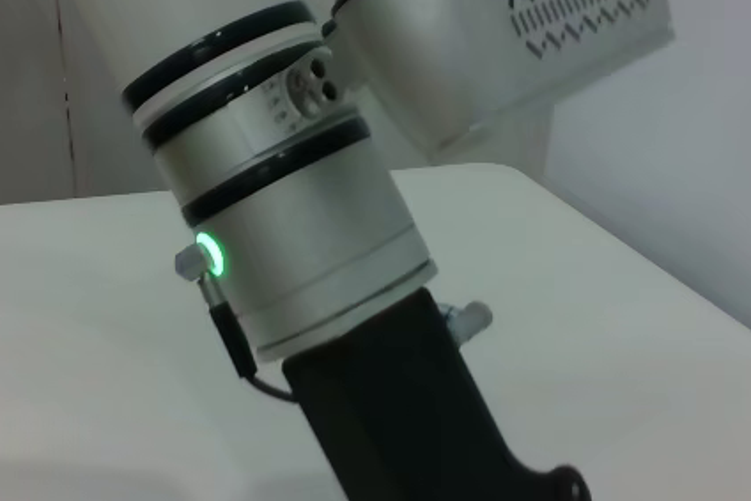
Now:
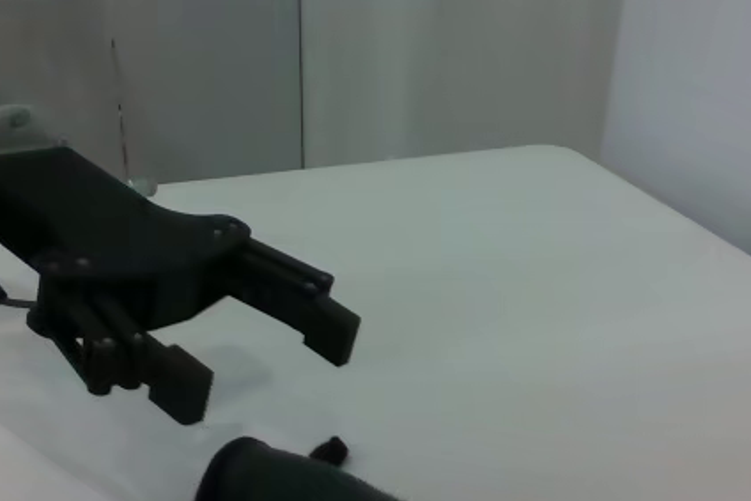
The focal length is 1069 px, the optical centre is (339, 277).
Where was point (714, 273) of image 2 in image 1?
[653, 306]
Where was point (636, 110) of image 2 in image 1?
[582, 133]
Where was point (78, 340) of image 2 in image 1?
moved
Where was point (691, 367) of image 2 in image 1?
[626, 408]
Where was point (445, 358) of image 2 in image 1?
hidden
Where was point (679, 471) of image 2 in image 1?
out of view
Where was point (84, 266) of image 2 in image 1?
moved
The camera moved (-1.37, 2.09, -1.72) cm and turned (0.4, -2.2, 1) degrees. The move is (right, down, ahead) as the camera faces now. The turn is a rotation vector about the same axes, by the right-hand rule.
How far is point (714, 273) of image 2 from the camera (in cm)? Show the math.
In image 1: (653, 306)
Lens distortion: small
With the camera's turn undone = (653, 306) rotated by (-0.4, 2.2, -1) degrees = (699, 308)
Parallax in y = 308 - 273 = 35 px
Pixels from centre = 308 - 277 = 31 px
Depth = (focal length · move down - pixels from centre · move ahead) / parallax = (1069 · 2.09 - 31 · (-1.72)) / 35 = (2234.21 - (-53.32)) / 35 = 2287.53 / 35 = 65.4 cm
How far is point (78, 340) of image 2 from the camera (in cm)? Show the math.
In image 1: it moved, so can't triangulate
Depth by eye ≈ 38.0 cm
